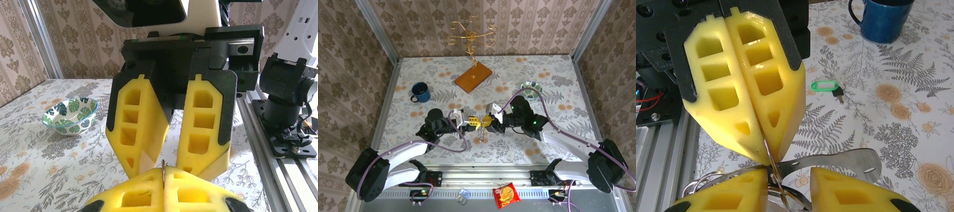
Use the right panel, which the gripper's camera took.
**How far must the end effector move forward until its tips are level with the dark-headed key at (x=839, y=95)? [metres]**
Estimated 0.25 metres.

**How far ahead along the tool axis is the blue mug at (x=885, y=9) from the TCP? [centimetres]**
Estimated 34 centimetres.

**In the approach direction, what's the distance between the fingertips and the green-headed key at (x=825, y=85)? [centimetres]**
It's 27 centimetres.

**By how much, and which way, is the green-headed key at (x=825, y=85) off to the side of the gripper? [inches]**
Something like 3 inches to the right.

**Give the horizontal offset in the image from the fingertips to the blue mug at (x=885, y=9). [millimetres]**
About 185 millimetres to the right.

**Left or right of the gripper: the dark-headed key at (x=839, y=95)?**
I'd say right.

